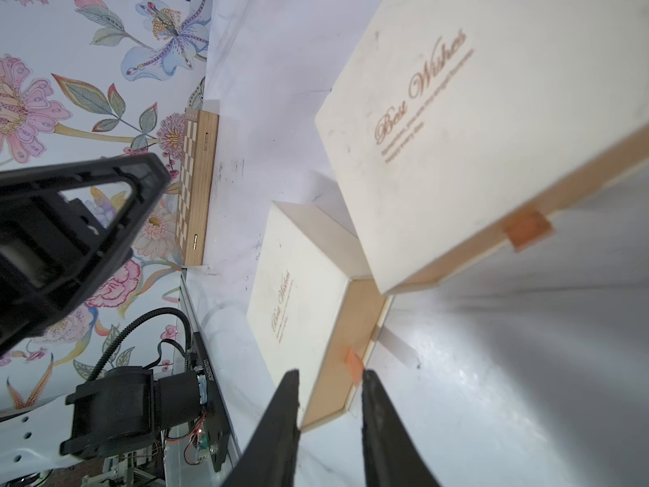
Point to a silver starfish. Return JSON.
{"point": null}
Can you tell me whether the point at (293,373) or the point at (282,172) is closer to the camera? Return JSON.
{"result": "point at (293,373)"}
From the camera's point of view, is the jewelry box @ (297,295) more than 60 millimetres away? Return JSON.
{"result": true}
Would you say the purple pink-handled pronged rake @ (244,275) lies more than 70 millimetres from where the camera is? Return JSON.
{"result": null}
